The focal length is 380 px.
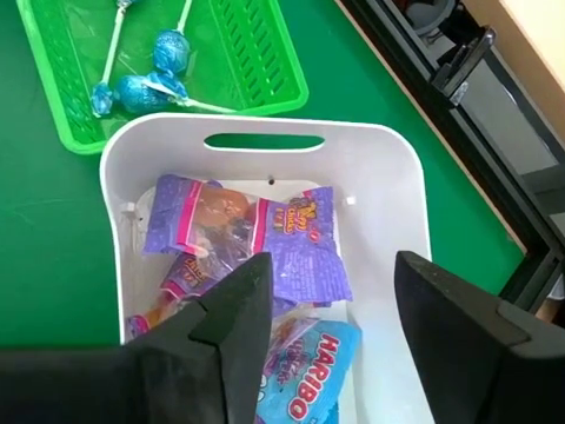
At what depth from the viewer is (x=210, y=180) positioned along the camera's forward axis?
21.2 cm

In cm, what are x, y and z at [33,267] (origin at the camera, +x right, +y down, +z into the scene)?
(-12.3, 2.8, 19.3)

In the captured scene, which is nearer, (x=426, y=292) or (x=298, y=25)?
(x=426, y=292)

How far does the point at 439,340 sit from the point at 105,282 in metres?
0.175

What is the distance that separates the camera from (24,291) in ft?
0.623

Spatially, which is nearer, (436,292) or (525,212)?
(436,292)

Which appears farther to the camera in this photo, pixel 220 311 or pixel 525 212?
pixel 525 212

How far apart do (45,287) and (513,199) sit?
314 mm

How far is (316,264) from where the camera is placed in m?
0.179

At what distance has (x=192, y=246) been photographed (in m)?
0.163

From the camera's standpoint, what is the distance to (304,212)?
0.207m

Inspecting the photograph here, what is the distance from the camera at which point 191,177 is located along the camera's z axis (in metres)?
0.213

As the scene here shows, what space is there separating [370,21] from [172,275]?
0.735ft

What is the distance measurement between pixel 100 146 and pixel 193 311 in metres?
0.113

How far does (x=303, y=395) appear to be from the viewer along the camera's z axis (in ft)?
0.644

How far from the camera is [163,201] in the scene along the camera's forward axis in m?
0.184

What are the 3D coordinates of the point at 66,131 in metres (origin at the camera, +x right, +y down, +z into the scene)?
(-0.086, -0.032, 0.155)

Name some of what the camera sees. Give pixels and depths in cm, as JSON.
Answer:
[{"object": "white bin", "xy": [157, 153], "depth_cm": 17.2}]
